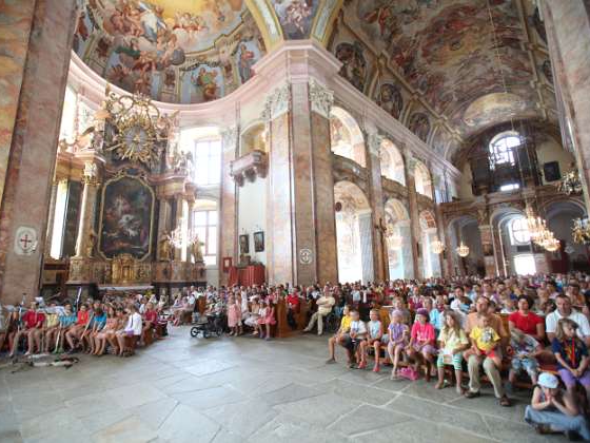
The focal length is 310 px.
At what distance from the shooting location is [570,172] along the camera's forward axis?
42.6ft

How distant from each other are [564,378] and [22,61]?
1008 cm

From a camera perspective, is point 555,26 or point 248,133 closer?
point 555,26

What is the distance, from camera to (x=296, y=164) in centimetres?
1222

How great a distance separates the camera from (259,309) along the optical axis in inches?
308

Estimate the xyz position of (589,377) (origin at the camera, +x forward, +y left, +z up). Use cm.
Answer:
(277, -253, -134)

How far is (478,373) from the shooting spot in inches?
143

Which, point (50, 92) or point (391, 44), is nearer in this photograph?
point (50, 92)

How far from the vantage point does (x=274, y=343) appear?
6639mm

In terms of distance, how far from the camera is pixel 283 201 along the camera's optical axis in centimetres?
1216

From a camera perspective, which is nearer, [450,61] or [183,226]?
[183,226]

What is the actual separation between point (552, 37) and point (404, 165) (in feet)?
44.7

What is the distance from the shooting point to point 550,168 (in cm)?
2357

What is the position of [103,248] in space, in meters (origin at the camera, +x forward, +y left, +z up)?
(13.23, 8.16, -1.15)

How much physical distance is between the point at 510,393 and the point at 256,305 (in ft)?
18.2

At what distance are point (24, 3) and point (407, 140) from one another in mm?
18696

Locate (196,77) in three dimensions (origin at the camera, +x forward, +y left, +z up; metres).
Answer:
(17.44, 5.51, 8.02)

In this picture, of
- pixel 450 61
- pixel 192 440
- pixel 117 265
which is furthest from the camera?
pixel 450 61

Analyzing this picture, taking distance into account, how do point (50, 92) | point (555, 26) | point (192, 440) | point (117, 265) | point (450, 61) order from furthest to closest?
point (450, 61) > point (117, 265) > point (50, 92) > point (555, 26) > point (192, 440)

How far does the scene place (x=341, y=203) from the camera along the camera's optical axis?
16878 mm

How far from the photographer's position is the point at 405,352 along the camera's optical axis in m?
4.37

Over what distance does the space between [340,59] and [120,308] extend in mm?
14170

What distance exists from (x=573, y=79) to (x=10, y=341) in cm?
1096
